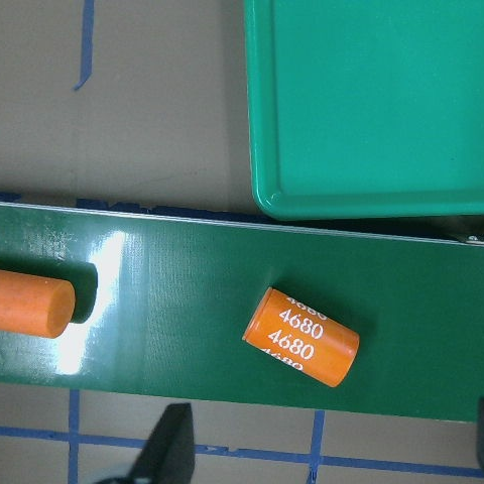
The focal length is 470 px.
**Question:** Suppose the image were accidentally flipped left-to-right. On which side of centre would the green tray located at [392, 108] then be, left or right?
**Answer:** left

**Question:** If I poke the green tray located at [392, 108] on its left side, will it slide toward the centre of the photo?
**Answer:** no

